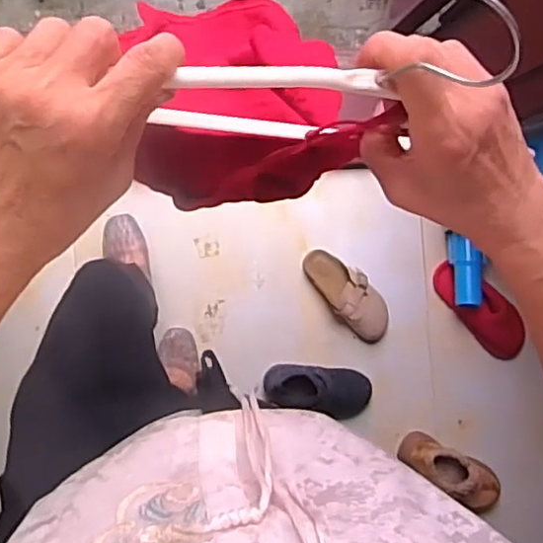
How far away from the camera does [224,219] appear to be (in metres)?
1.361

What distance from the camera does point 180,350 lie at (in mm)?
1340

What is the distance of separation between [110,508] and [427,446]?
1149 millimetres

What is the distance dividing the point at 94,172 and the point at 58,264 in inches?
40.65

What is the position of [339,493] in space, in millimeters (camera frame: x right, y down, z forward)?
(38, 123, 360)

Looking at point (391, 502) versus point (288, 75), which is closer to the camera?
point (288, 75)

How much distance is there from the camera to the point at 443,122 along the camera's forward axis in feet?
1.017

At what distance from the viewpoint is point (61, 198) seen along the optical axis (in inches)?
11.11

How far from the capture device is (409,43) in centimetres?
29.9

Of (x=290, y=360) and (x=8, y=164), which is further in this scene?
(x=290, y=360)

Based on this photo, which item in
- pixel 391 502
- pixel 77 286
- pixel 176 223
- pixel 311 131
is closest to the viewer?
pixel 391 502

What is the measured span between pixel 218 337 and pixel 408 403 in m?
0.453

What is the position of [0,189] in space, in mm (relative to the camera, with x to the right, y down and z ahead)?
(-118, -36, 277)

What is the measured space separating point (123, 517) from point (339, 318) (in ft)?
3.486

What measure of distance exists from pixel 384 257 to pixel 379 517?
3.500 feet

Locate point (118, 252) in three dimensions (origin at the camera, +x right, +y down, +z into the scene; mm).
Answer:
(-286, -37, 1202)

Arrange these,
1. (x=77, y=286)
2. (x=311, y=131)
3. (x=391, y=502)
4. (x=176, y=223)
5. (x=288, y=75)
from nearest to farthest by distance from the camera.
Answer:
(x=288, y=75) < (x=391, y=502) < (x=311, y=131) < (x=77, y=286) < (x=176, y=223)

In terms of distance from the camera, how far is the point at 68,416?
0.699m

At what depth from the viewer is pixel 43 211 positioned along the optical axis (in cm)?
28.2

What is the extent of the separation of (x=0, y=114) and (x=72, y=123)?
3.3 cm

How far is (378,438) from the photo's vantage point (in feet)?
4.750

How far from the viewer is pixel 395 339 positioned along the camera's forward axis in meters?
1.417

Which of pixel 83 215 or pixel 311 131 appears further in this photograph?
pixel 311 131
